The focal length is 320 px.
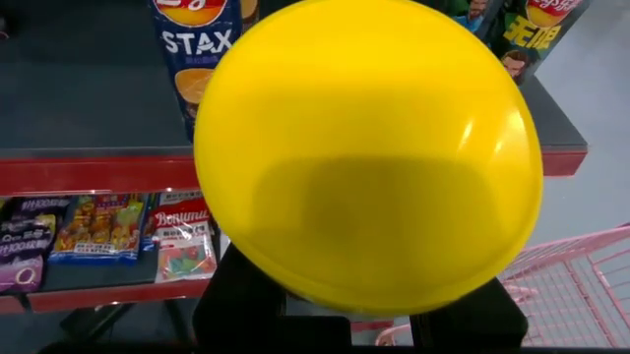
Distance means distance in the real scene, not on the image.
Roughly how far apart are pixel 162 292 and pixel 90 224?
20.8 centimetres

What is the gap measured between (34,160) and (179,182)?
0.439 feet

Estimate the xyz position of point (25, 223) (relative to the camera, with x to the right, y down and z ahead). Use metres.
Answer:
(-0.605, 0.090, 0.687)

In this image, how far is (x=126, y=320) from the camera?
3.219 ft

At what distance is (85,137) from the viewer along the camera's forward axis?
0.340m

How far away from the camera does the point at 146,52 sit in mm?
428

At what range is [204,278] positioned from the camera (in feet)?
2.244

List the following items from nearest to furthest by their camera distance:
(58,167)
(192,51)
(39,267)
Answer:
(192,51)
(58,167)
(39,267)

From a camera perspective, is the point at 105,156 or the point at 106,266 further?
the point at 106,266

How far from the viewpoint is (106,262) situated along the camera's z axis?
66.2 centimetres

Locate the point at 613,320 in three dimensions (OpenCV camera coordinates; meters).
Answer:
(0.631, 0.294, 0.697)

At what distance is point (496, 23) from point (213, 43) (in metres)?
0.298

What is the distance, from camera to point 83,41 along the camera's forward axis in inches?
16.81

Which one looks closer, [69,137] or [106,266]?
[69,137]

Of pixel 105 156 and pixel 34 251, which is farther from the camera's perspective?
pixel 34 251

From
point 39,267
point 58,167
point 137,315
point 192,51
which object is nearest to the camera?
point 192,51

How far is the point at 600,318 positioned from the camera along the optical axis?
0.699m

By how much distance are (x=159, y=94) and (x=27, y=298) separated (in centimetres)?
55.7

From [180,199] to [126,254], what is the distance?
15.2 centimetres

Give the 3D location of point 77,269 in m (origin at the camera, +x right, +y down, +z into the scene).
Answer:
(-0.477, 0.181, 0.659)

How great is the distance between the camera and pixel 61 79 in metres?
0.385

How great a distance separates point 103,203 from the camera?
71.0 cm

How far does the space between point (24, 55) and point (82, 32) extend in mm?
72
